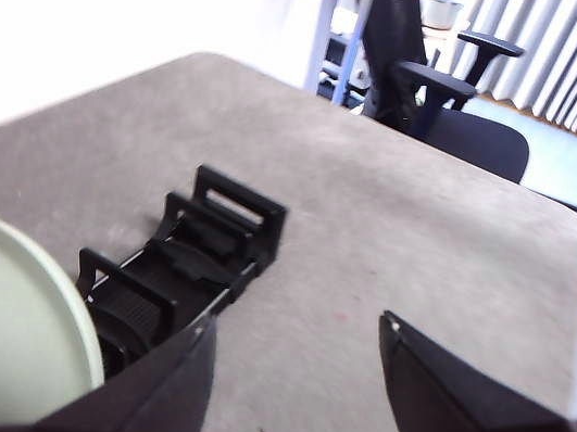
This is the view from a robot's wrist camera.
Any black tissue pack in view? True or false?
false
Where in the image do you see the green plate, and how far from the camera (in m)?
8,316, 0.32 metres
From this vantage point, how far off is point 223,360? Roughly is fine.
Point 223,360 sits about 0.46 metres away.
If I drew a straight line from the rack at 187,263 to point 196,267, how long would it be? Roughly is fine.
That's roughly 0.01 metres.
